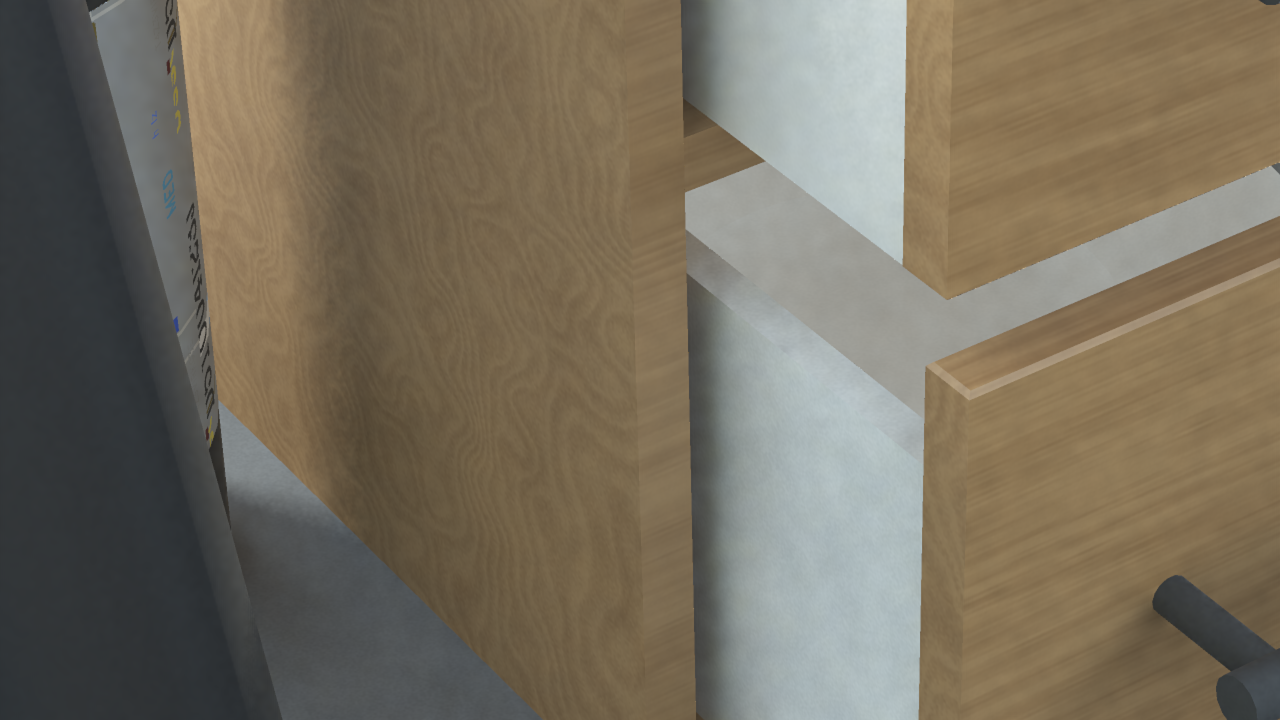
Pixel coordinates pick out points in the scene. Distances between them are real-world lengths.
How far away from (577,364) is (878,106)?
10.7 cm

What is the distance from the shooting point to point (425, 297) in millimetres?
809

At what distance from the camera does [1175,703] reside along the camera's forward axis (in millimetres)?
754

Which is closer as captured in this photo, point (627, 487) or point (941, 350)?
point (627, 487)

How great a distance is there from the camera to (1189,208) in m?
0.926

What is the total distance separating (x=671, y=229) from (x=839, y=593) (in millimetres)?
74

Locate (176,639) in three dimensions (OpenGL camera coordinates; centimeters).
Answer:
(-4.8, -2.9, -43.2)

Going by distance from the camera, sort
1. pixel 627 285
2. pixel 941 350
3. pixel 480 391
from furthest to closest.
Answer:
pixel 941 350 > pixel 480 391 > pixel 627 285

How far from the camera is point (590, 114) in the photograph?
2.370 feet

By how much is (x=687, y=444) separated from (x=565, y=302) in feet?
0.113

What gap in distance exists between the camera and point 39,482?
1.346ft

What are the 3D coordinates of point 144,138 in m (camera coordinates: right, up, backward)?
(-0.094, 0.042, -0.785)

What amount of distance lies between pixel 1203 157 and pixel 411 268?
0.181m

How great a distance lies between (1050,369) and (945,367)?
0.018 metres

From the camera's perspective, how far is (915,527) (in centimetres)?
71.5

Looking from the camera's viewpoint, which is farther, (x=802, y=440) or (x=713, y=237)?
(x=713, y=237)

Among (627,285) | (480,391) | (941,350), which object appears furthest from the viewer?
(941,350)

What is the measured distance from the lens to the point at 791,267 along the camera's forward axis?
92.8 centimetres

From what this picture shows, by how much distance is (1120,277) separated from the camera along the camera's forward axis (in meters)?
0.921

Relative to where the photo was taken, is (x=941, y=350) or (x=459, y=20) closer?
(x=459, y=20)

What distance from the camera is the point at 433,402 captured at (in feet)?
2.700

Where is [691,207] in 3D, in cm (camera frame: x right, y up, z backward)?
(1.2, 3.5, -94.3)
